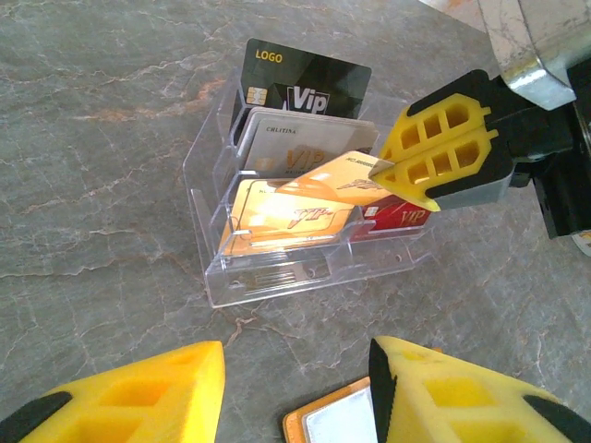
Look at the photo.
Q: Quick question: up or down in the image to get the gripper closer to the black card located at [309, 88]?
A: Up
Q: Left or right in the image: which way should the red card located at [399, 218] be moved to line up with the gripper?
A: Left
Q: To reach the red card located at [399, 218], which way would the orange-gold card located at [278, 221] need to slide across the image, right or left?
A: Right
Q: From the thin pale gold credit card located at [337, 174], is the gripper toward the left or right edge of the image?
A: Left
